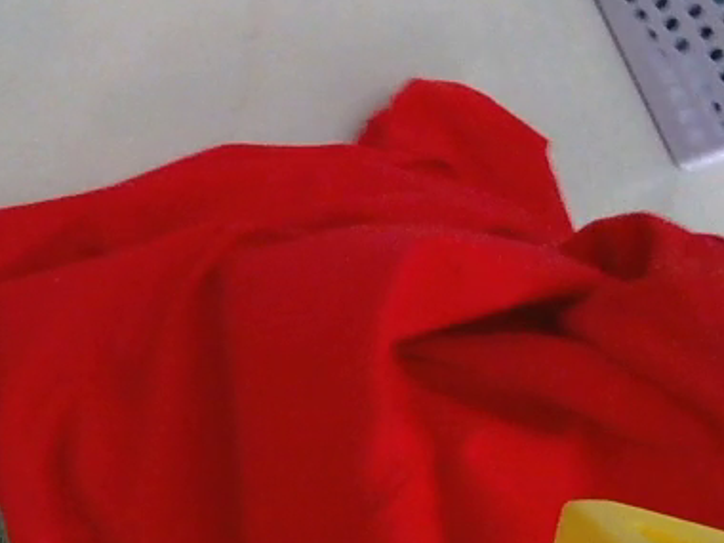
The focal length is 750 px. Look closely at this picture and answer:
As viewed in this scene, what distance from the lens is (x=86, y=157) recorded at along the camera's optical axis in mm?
251

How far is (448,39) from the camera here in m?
0.40

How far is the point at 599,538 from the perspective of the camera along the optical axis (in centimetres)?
8.6

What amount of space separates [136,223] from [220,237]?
41 mm

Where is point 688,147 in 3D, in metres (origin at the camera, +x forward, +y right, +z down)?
(0.508, 0.208, -0.080)

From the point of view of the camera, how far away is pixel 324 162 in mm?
287

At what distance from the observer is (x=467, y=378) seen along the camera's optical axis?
0.18 metres

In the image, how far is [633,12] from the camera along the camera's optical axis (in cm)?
50.1

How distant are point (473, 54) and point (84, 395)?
0.29 m

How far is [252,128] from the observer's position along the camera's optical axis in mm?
302

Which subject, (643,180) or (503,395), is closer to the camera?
(503,395)

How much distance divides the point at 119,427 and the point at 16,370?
0.110 feet

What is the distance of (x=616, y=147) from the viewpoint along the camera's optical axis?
1.579 feet

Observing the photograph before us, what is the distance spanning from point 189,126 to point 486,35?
8.32 inches

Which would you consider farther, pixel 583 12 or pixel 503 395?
pixel 583 12

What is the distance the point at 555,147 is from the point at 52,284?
310 mm

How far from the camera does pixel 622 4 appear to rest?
50.4cm

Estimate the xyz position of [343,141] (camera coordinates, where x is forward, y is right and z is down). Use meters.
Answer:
(0.333, -0.009, -0.057)

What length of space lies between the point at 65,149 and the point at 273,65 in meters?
0.11

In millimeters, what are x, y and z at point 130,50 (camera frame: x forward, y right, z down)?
(274, -88, -84)
